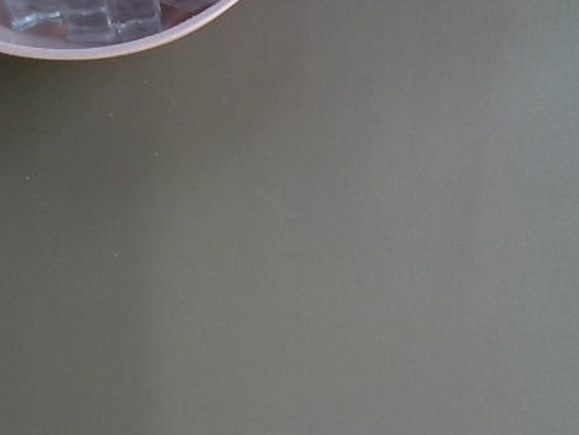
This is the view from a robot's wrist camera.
<question>How far from the camera would you say the surface at 578,19 is, in m?</question>
<answer>About 0.34 metres.</answer>
<question>Range to the surface at 396,270, in m?</question>
<answer>Approximately 0.35 metres.</answer>
<question>camera to the surface at 380,45 distance pls
In m, please.</question>
<answer>It's 0.34 metres away.</answer>
<question>Looking at this photo, what's the depth of the surface at 290,406, in m?</question>
<answer>Depth: 0.35 metres.</answer>
<question>How far back from the lens is the surface at 474,96, in m?</question>
<answer>I'd estimate 0.34 metres.</answer>
<question>the depth at the surface at 103,294, in m?</question>
<answer>0.34 metres from the camera.</answer>
<question>Camera distance of the surface at 49,97, in m?</question>
<answer>Depth: 0.33 metres.</answer>
